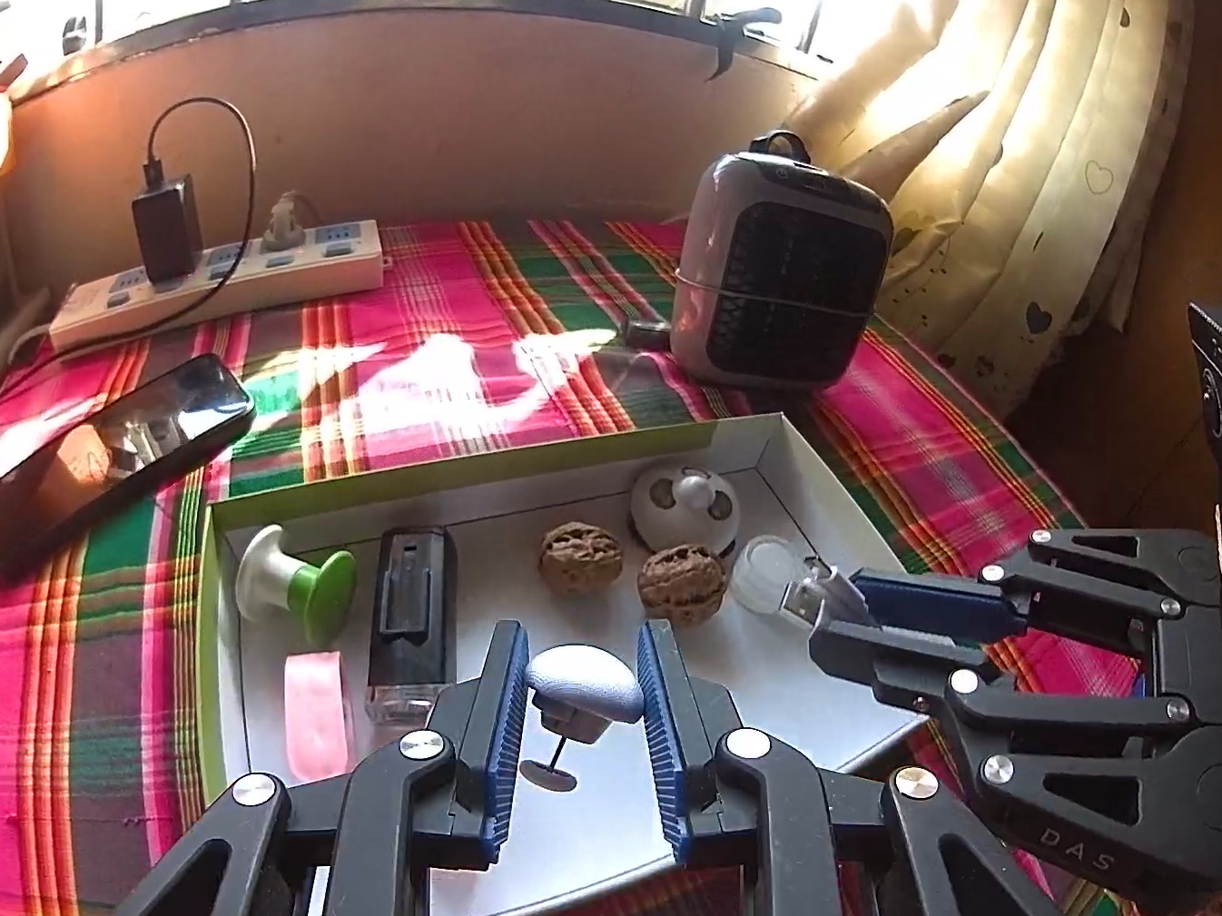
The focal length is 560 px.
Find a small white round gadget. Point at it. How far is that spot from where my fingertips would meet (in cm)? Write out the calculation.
Where the fingertips would meet: pixel (578, 640), depth ≈ 13.1 cm
Small white round gadget: pixel (685, 507), depth ≈ 21.4 cm
Forward = object depth - fingertip depth = 21.4 - 13.1 = 8.3 cm
Right of the fingertips ≈ 4.1 cm
Down from the fingertips ≈ -3.0 cm
Total distance = sqrt(forward^2 + right^2 + down^2) = sqrt(8.3^2 + 4.1^2 + (-3.0)^2) = 9.7 cm
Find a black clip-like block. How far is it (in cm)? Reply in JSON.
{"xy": [410, 605], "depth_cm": 16.4}
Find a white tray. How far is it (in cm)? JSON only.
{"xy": [817, 468], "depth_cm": 22.4}
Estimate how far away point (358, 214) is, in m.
0.43
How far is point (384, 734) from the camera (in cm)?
15.5
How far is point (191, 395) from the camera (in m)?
0.23
